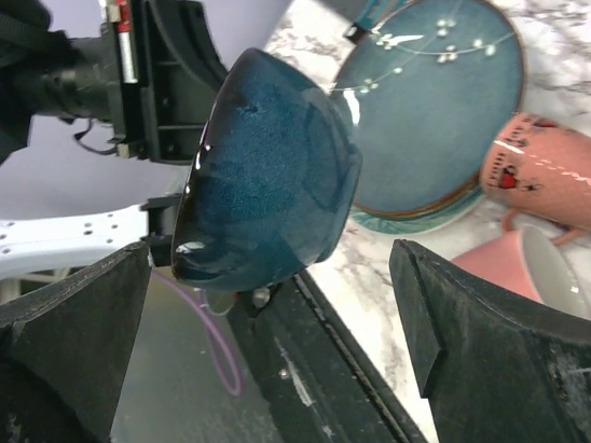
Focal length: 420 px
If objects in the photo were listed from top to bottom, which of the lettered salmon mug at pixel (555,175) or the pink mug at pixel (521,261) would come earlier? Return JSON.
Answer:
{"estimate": "the lettered salmon mug"}
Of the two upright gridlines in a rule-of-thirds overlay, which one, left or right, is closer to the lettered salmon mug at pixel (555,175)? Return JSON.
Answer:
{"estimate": "right"}
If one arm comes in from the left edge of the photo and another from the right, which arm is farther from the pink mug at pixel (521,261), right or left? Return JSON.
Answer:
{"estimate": "left"}
